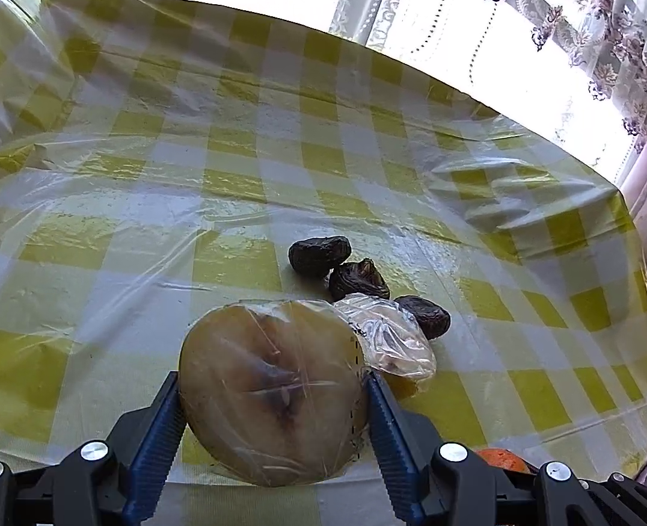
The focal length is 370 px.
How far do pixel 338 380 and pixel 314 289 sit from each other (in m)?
0.136

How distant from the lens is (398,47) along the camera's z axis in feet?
1.990

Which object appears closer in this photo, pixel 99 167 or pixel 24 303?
pixel 24 303

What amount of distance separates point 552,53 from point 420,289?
2.509 ft

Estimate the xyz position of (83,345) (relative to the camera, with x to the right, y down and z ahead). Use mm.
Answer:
(-115, 39, 148)

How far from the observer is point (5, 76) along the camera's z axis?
0.250 m

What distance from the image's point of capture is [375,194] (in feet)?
1.409

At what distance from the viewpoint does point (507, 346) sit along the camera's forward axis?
0.279 metres

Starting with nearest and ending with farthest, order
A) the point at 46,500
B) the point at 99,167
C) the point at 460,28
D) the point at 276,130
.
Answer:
the point at 46,500
the point at 99,167
the point at 276,130
the point at 460,28

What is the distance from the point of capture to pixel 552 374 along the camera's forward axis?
0.273 m

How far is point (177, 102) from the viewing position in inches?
16.05

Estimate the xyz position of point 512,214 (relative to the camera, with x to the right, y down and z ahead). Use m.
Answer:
(0.267, -0.071, 0.474)

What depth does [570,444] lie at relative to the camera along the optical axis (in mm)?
212

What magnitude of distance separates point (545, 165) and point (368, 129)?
295mm

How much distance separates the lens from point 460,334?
10.51 inches

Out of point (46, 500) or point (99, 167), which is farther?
point (99, 167)

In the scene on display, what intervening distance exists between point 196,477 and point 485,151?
0.602 metres

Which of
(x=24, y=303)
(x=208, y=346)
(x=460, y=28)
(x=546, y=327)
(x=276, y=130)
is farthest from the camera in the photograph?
(x=460, y=28)

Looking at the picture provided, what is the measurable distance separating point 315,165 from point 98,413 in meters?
0.368

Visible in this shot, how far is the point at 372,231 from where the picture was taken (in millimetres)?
346

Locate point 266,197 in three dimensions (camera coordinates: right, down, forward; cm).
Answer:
(-5.0, -6.0, 33.0)

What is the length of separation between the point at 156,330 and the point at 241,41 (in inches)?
18.19

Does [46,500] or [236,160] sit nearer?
[46,500]
